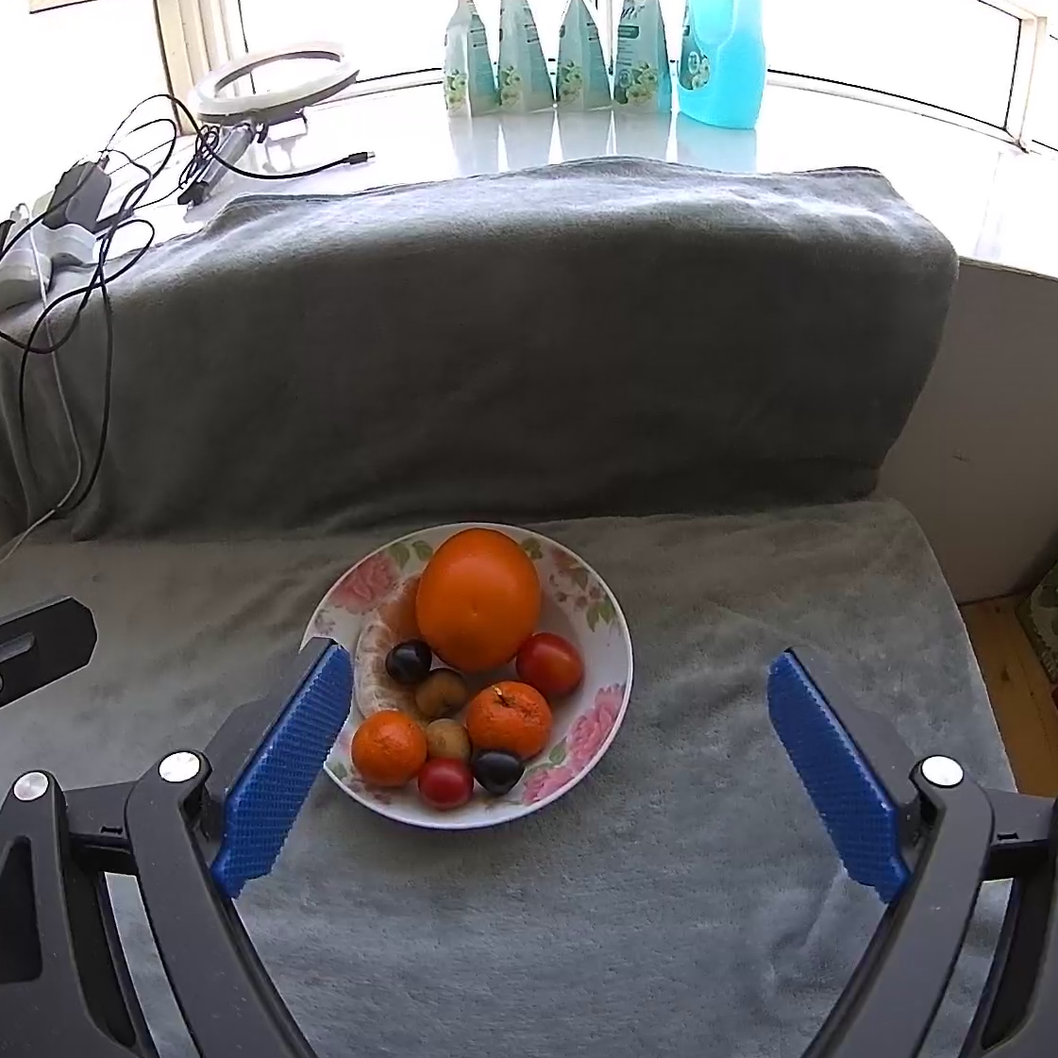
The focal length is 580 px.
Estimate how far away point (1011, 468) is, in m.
0.423
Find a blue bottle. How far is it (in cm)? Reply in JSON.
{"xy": [721, 27], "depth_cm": 41.0}
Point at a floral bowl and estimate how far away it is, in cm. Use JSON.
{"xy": [600, 688], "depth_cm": 28.3}
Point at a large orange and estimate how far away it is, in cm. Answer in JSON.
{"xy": [479, 598], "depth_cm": 27.8}
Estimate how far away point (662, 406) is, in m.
0.348
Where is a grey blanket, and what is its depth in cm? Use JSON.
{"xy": [647, 934], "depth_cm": 21.0}
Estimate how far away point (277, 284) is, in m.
0.283
